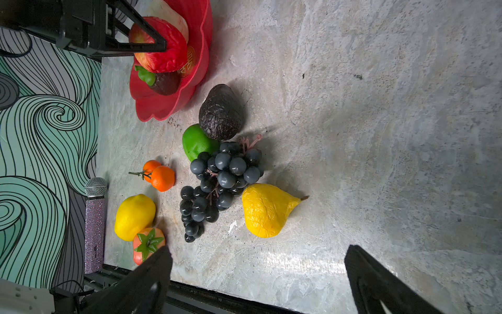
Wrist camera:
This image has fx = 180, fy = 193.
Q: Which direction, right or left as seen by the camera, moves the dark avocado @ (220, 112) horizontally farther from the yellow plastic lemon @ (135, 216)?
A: Right.
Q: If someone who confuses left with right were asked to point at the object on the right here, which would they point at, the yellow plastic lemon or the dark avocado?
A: The yellow plastic lemon.
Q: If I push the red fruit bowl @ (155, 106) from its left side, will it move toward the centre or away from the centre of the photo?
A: Toward the centre.
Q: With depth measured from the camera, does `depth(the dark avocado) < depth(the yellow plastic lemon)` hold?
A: Yes.
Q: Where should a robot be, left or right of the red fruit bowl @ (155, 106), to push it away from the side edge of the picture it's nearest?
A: Left.
